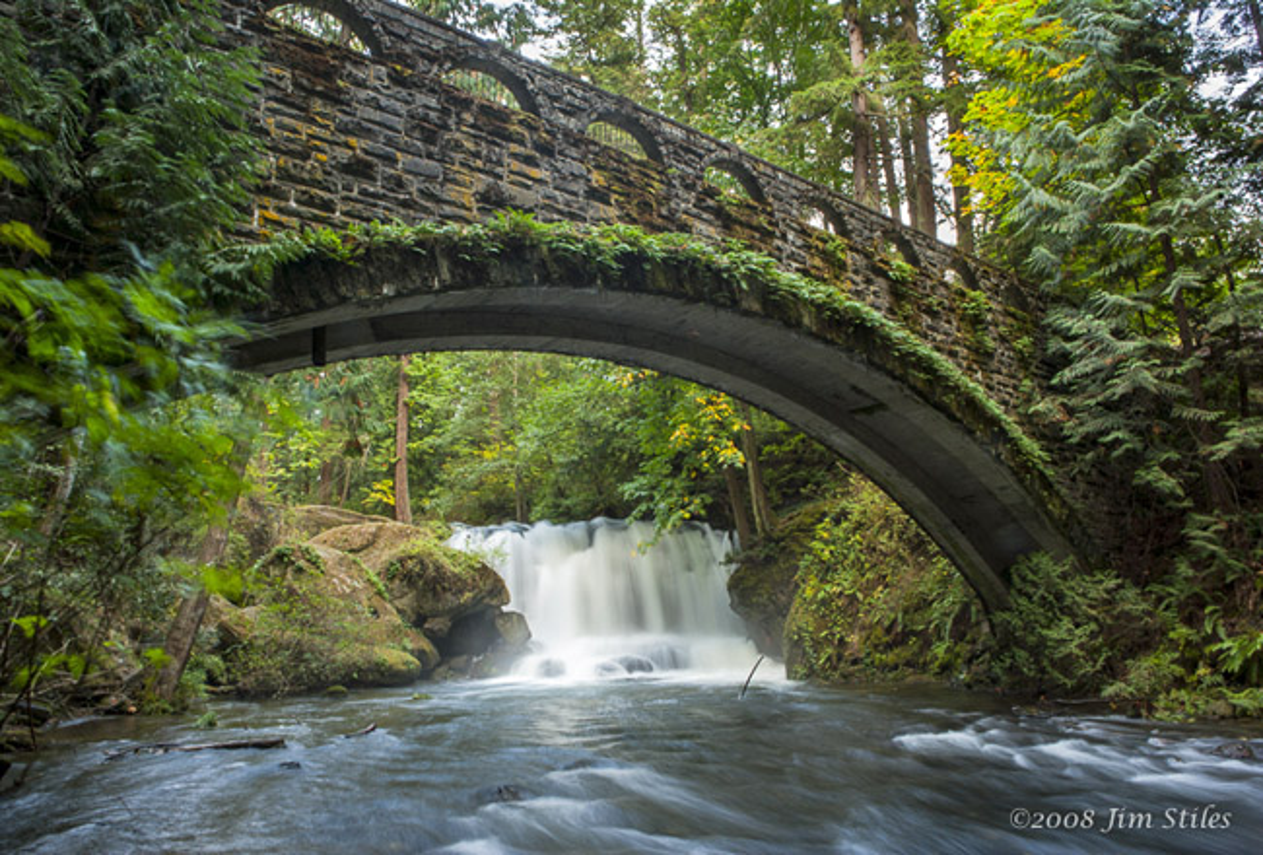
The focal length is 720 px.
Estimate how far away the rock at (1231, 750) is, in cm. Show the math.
Edges: (1212, 750), (1254, 750)
True size ≈ 28.0 cm
Size in the image = 1254 - 1212 = 42 px
Depth = focal length · true size / size in the image = 720 · 28.0 / 42 = 480.0 cm
